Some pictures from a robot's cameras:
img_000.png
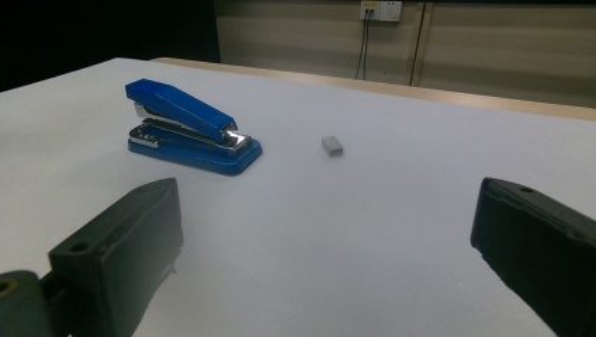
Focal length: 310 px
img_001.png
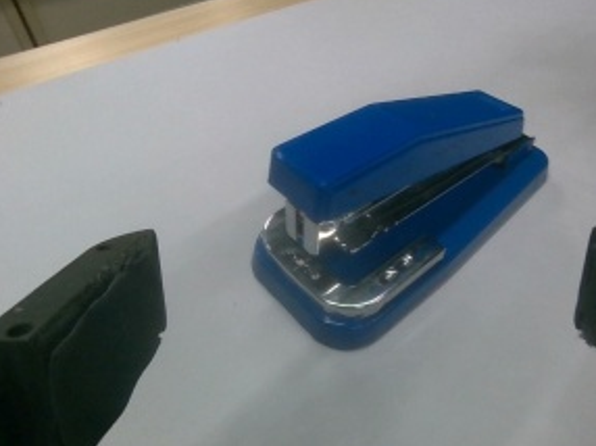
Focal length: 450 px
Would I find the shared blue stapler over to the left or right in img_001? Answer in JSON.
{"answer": "right"}
